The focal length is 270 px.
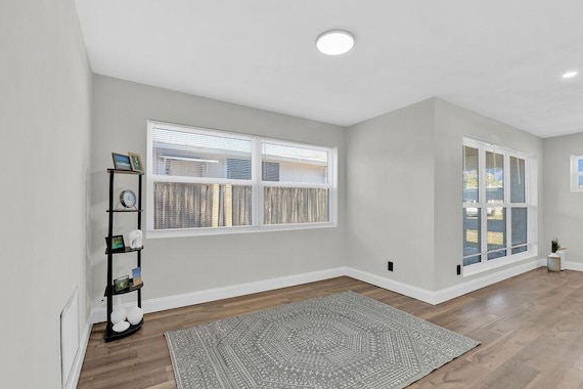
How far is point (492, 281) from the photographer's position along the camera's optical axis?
392cm

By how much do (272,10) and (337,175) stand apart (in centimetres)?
291

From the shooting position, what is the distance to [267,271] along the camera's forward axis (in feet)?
12.1

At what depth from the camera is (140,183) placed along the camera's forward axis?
8.64 feet

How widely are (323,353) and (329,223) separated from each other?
2445mm

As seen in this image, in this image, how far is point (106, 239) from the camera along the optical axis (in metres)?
2.37

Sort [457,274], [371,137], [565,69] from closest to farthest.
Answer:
1. [565,69]
2. [457,274]
3. [371,137]

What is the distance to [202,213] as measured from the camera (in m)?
3.30

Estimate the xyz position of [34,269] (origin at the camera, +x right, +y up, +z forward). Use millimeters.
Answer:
(-1055, -310, 1091)

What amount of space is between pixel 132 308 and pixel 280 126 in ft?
9.28

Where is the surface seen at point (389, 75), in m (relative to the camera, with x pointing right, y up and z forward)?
(0.98, 1.19, 2.75)

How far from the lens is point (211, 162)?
3.40 meters

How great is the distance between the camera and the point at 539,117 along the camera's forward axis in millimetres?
3989

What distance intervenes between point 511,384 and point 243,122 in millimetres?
3566

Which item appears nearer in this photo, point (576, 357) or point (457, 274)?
point (576, 357)

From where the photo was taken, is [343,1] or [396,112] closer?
[343,1]

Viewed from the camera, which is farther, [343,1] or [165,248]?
[165,248]

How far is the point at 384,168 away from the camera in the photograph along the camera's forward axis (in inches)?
154

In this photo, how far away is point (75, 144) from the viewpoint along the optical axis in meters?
1.89

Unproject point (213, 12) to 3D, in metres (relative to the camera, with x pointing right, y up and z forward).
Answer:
(-0.54, 1.24, 1.89)

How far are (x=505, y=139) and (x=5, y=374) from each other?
5.75 metres

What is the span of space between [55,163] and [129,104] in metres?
1.74

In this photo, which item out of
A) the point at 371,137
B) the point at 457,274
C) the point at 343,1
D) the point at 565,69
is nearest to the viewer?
the point at 343,1
